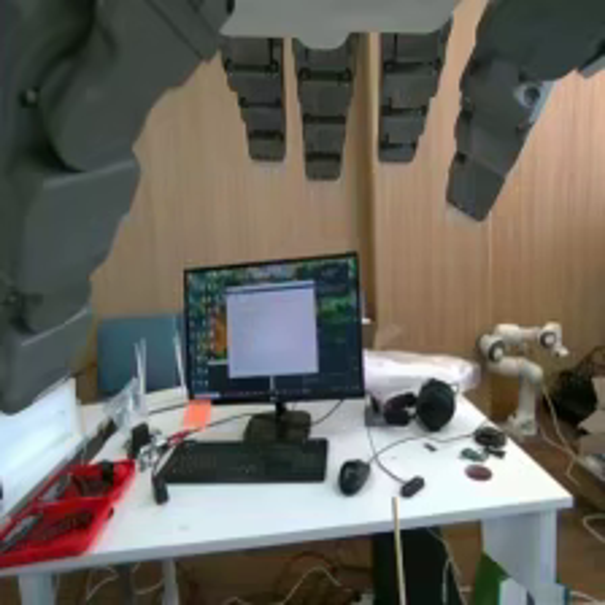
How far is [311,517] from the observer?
0.797m

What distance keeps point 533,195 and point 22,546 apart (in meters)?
3.231

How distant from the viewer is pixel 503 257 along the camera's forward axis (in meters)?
2.807

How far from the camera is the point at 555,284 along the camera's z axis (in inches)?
113.49

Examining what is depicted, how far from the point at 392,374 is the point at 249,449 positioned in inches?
18.56

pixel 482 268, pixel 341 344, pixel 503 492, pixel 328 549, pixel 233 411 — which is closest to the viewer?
pixel 503 492

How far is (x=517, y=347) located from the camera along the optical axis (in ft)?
9.222

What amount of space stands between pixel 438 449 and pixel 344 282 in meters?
0.435

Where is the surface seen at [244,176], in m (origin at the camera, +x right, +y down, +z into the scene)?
(-0.472, -0.714, 2.819)

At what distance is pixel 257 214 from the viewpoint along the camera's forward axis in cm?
284.5

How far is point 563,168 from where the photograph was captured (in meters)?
2.782

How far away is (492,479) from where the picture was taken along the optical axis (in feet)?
2.806

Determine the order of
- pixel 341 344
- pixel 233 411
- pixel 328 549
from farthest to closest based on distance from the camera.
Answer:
pixel 328 549, pixel 233 411, pixel 341 344

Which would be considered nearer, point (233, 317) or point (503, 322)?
point (233, 317)

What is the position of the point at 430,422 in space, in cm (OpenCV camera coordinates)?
(36.0, 26.5, 106.9)

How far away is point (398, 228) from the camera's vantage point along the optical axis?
2662 mm

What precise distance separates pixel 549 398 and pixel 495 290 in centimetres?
83.2

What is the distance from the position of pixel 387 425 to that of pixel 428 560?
322 millimetres

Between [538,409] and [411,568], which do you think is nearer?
[411,568]

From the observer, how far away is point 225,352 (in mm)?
1145

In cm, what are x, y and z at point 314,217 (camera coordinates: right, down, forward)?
(6.3, -48.9, 287.0)

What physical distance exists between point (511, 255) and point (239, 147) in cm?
217.0
